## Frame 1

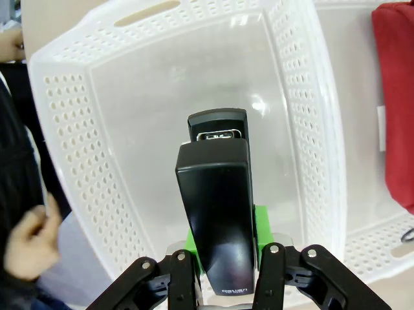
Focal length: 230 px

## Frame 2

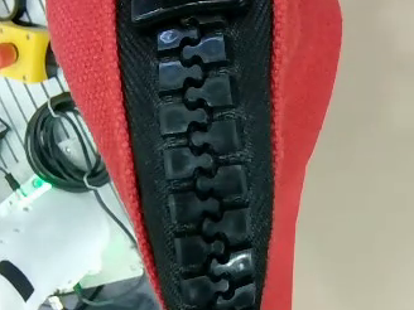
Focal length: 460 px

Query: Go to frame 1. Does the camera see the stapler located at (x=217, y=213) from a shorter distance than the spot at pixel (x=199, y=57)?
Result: yes
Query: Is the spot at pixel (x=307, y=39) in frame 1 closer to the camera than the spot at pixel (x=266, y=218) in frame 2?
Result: no
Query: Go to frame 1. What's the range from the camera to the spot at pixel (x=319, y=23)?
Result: roughly 0.121m
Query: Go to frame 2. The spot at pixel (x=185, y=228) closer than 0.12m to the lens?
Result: yes
